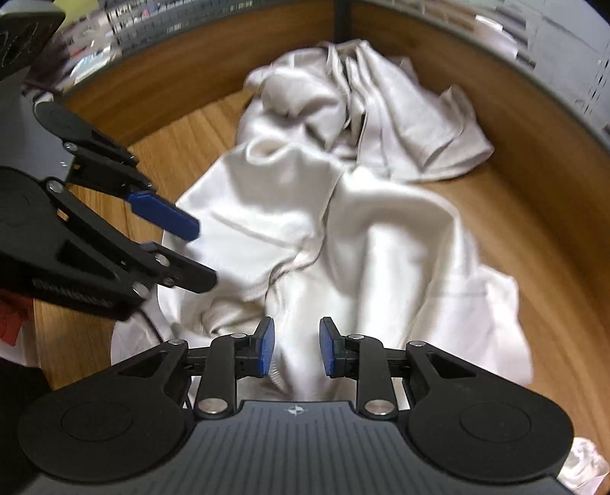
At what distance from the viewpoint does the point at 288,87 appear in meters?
0.264

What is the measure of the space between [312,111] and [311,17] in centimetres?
23.1

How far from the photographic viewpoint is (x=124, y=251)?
0.332 feet

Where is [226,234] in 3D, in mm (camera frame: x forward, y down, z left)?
(182, -11, 44)

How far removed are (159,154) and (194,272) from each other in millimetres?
262

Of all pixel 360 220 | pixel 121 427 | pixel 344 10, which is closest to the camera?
pixel 121 427

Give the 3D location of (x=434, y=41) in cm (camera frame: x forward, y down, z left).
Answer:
(25.9, -26.5, -17.5)

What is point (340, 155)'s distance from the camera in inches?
11.44

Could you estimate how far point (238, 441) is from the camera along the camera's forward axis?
4.5cm

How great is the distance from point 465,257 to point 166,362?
0.156m

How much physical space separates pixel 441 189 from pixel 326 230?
17.2cm

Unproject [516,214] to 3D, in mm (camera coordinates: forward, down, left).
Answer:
(252, -40, -248)

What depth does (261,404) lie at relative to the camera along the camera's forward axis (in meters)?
0.057

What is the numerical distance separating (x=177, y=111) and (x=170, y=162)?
0.335 feet

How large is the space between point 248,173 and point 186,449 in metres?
0.190

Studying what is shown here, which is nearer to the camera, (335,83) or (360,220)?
(360,220)

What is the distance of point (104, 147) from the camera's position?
0.130m

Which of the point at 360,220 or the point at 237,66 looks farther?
the point at 237,66

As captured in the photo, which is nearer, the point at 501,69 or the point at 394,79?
the point at 501,69

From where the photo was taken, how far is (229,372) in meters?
0.070

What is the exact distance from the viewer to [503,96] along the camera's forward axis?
224 millimetres

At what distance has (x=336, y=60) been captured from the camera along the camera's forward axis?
11.25 inches

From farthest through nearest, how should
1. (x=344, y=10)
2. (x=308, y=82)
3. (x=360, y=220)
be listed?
(x=344, y=10), (x=308, y=82), (x=360, y=220)
